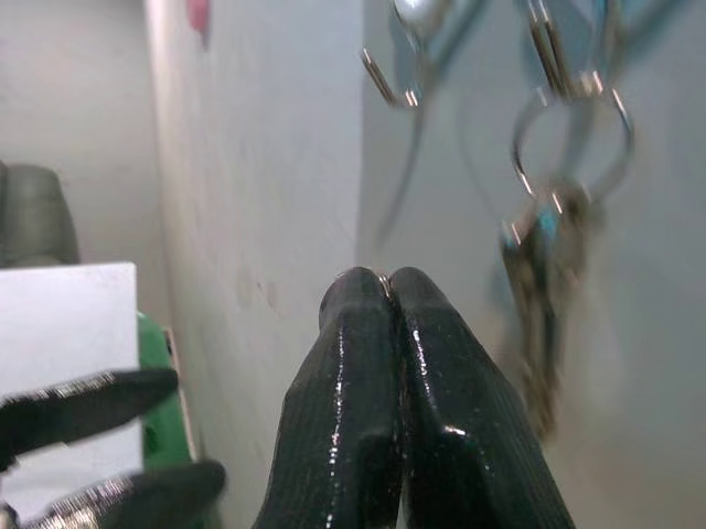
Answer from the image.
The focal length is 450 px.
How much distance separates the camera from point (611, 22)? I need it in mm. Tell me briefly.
Point (611, 22) lies at roughly 76 mm from the camera.

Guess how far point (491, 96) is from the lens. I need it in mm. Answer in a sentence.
From the look of it, point (491, 96) is 104 mm from the camera.

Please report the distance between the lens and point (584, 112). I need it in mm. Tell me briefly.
Point (584, 112) appears at a camera distance of 83 mm.

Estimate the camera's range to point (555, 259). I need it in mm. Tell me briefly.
The camera sees point (555, 259) at a depth of 89 mm.

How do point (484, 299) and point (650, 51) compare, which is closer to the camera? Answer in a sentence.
The nearer to the camera, of point (484, 299) and point (650, 51), is point (650, 51).

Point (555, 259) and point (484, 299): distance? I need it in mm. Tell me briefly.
Straight-line distance, point (555, 259) to point (484, 299): 24 mm.

